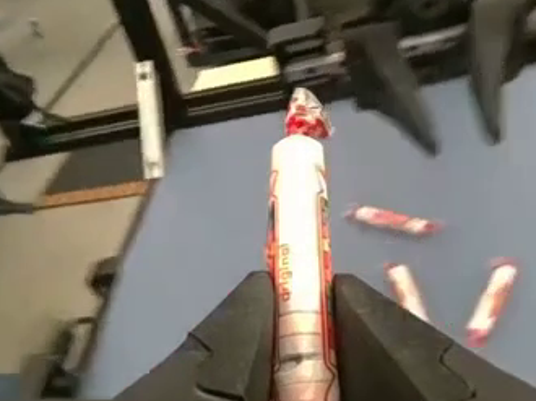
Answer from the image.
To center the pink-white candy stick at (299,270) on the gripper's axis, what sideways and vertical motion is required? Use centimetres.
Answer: Left 0.2 centimetres; up 0.6 centimetres
